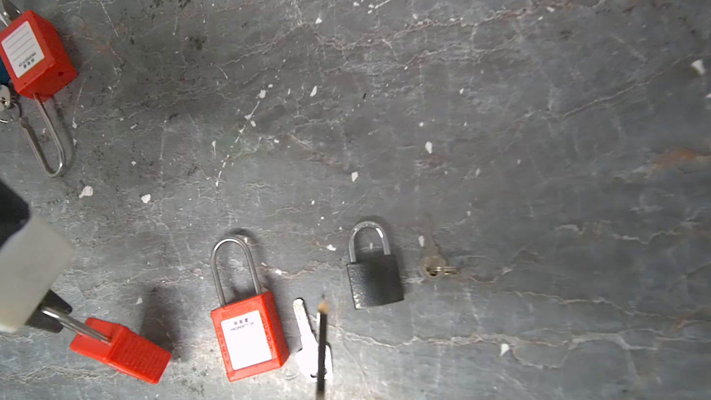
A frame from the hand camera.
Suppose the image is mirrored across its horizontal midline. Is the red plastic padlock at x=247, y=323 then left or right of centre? Left
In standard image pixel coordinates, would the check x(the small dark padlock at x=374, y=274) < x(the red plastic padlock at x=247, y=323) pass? No
